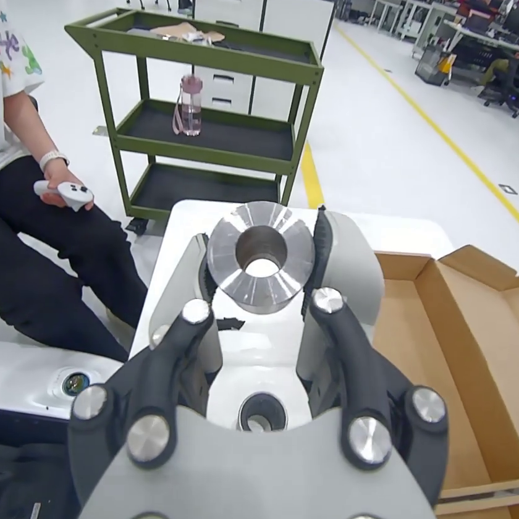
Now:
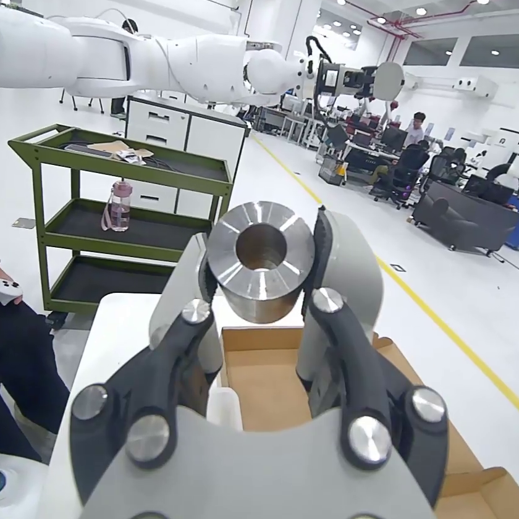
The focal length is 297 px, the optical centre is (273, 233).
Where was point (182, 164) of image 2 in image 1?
[258, 48]
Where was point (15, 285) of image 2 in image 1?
[84, 189]
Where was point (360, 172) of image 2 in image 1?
[469, 69]
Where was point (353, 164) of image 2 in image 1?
[463, 57]
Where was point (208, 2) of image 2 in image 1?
out of view
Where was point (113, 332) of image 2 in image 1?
[186, 244]
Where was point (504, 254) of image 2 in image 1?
out of view
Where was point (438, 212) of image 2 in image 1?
out of view
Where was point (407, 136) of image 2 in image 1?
out of view
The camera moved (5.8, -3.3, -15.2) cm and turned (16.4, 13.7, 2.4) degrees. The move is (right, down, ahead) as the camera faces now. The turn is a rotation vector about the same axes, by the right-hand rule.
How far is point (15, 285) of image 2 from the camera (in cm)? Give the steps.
In image 1: (84, 189)
Lens distortion: too large to triangulate
Depth: about 66.8 cm
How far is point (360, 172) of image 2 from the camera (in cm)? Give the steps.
In image 1: (469, 69)
Lens distortion: too large to triangulate
Depth: about 481.8 cm
